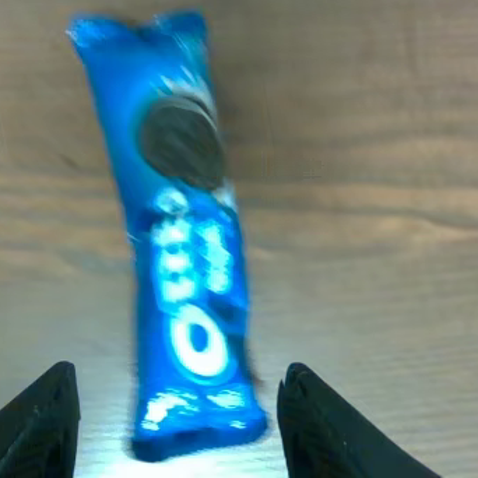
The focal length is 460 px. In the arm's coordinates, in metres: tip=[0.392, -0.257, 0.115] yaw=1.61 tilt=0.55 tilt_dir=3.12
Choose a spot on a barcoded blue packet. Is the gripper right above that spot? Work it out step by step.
Barcoded blue packet: at (197, 410)
Spot straight below the gripper: (165, 333)
Gap right in the image ≈ 0.013 m
Gap up in the image ≈ -0.031 m
Image right, in the arm's axes = (cos(yaw), sin(yaw)) = (cos(1.61), sin(1.61)) = (-0.039, 0.999)
Image up, in the arm's axes = (-sin(yaw), cos(yaw)) = (-0.999, -0.039)
Move = gap right × image right + gap up × image up = 0.013 × (-0.039, 0.999) + (-0.031) × (-0.999, -0.039) = (0.030, 0.014) m
Target = tip + move = (0.392, -0.257) + (0.030, 0.014) = (0.422, -0.243) m
Distance to move = √(0.030² + 0.014²) = 0.033 m
Lined up (within 0.02 m)? 0.033 ≥ 0.02, so no
